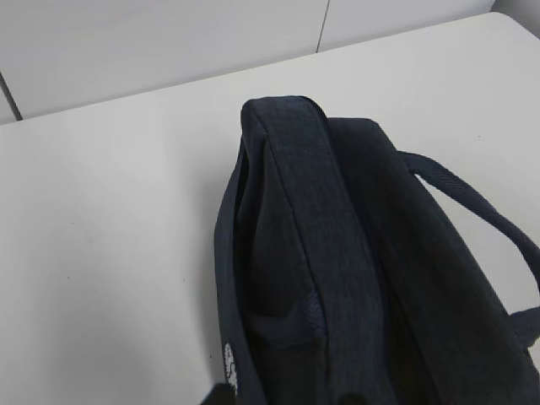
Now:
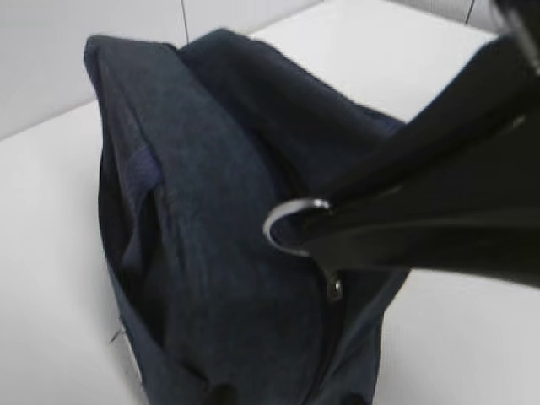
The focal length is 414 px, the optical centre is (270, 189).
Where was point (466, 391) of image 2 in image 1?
out of view
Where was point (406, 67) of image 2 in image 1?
[520, 112]
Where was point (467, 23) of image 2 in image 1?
out of view
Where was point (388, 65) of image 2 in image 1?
[504, 104]
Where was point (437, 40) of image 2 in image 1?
out of view
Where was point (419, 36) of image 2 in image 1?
out of view
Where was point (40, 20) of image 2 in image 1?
out of view
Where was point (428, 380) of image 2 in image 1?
out of view
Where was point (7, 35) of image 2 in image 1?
out of view
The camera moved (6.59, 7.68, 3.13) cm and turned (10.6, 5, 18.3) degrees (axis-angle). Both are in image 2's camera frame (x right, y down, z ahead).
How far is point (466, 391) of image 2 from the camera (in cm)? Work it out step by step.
In image 1: out of view, so can't triangulate
Depth: about 29.3 cm
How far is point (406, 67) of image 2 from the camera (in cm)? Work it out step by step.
In image 1: (520, 112)
Lens distortion: small
Corrected for the turn = (520, 112) rotated by (-10.6, -5, -18.3) degrees = (445, 127)
Disparity in y = 127 - 67 = 60 px
Pixels from centre = 127 - 189 = -62 px
Depth = (focal length * move down - pixels from centre * move ahead) / disparity = (414 * 7.68 - (-62) * 3.13) / 60 = (3179.52 - (-194.06)) / 60 = 3373.58 / 60 = 56.2 cm
